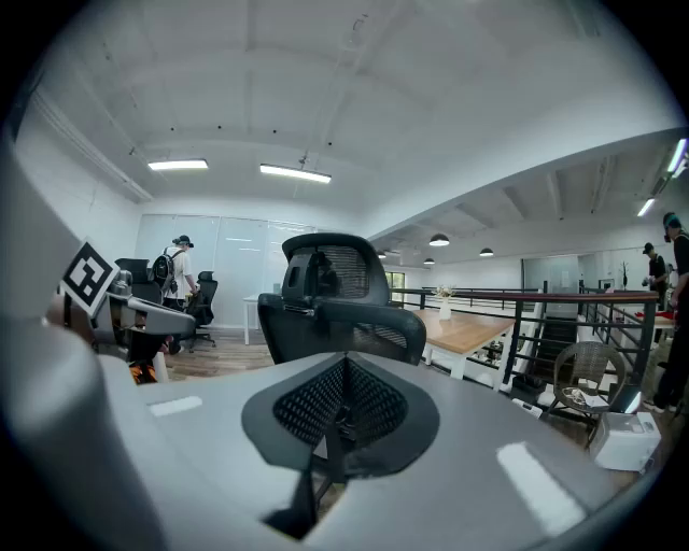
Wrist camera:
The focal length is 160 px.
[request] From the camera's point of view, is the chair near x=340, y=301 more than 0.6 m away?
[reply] No.
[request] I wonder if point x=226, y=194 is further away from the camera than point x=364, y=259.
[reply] Yes.
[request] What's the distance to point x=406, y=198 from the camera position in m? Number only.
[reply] 2.50
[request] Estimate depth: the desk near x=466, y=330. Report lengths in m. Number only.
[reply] 0.92
